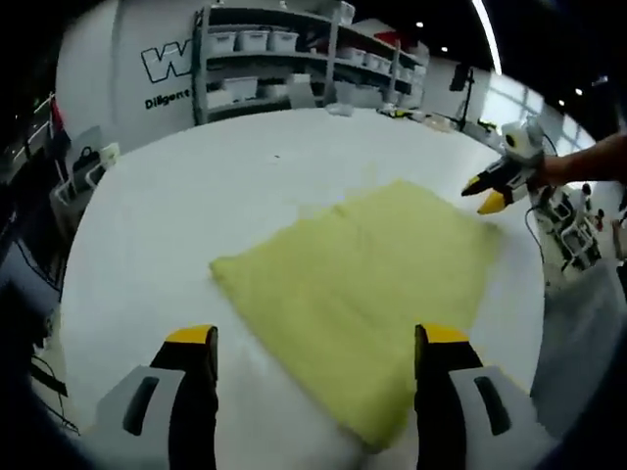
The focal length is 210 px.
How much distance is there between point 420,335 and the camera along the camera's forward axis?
3.42 inches

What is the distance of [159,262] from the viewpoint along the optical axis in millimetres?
194

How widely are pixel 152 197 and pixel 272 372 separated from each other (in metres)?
0.362

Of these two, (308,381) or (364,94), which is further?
(364,94)

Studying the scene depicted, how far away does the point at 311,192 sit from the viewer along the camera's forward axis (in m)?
0.321

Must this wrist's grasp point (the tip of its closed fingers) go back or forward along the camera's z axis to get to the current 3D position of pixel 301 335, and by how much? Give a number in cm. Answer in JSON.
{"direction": "forward", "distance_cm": 3.1}

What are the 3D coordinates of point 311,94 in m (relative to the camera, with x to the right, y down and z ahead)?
(-0.072, -1.576, 1.962)

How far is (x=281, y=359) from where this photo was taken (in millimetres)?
138

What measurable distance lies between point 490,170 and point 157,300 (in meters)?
0.508

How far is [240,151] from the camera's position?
449 mm

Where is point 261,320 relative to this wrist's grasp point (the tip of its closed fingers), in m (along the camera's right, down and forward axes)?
(-0.045, 0.022, 0.037)

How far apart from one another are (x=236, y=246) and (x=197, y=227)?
72 mm

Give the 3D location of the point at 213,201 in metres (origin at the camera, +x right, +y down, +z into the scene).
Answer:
(-0.160, -0.051, 0.289)

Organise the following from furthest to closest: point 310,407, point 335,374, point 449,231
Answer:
1. point 449,231
2. point 335,374
3. point 310,407

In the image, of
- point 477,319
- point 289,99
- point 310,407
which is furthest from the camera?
point 289,99

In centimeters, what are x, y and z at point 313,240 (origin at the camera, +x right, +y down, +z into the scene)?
(-0.4, 0.7, 23.8)

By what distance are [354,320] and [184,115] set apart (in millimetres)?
2588

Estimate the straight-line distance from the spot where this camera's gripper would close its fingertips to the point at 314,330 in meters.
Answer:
0.045

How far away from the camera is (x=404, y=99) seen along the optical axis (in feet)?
11.035

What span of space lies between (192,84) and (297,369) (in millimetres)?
2640

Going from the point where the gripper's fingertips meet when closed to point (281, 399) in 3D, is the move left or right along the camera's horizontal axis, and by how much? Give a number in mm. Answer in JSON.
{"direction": "left", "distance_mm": 24}

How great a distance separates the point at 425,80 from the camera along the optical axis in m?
3.648

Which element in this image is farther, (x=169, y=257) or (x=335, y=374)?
(x=169, y=257)

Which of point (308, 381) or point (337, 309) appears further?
point (337, 309)

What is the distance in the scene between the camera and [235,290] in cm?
18.1

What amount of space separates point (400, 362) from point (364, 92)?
1748 mm

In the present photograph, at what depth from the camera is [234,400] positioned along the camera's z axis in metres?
0.109
